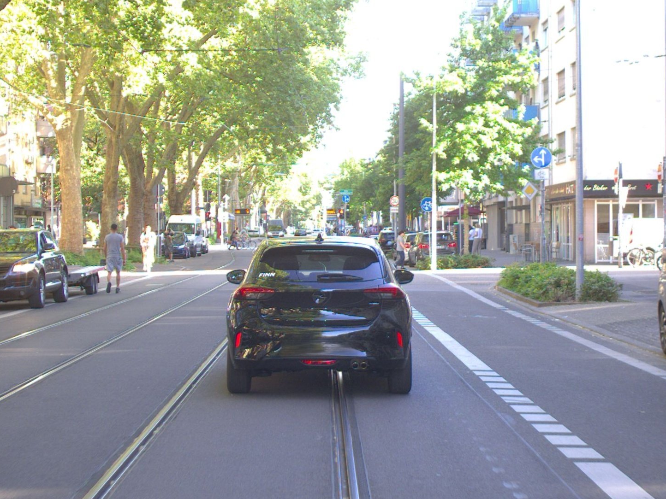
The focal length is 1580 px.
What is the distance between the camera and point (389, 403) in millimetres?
13822

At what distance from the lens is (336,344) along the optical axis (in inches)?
532

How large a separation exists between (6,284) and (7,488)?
23.1m

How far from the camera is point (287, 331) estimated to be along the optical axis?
1368 cm

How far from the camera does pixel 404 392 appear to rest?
45.6 ft

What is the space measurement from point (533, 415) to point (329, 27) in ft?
190

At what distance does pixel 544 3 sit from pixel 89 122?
23.6m

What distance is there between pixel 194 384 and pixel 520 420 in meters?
4.12

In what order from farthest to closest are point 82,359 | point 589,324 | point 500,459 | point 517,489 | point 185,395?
point 589,324
point 82,359
point 185,395
point 500,459
point 517,489

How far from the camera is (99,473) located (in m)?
9.96

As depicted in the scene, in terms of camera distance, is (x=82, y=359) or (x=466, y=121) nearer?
(x=82, y=359)

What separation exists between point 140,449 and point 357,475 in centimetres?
180

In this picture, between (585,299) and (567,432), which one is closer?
(567,432)

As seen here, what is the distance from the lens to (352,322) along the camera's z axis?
44.8 ft

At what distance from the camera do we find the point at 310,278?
13787 millimetres

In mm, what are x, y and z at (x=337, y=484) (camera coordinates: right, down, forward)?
(30, 1417, 9562)

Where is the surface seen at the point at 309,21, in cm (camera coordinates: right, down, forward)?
(-105, -1000, 6987)

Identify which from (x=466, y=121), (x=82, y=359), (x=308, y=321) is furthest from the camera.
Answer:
(x=466, y=121)

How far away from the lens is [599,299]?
33732 millimetres

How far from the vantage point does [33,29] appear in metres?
57.6

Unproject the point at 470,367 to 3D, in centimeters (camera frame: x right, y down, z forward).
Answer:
(156, 133, 1788)

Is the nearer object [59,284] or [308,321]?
[308,321]

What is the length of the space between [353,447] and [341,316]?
2.57m
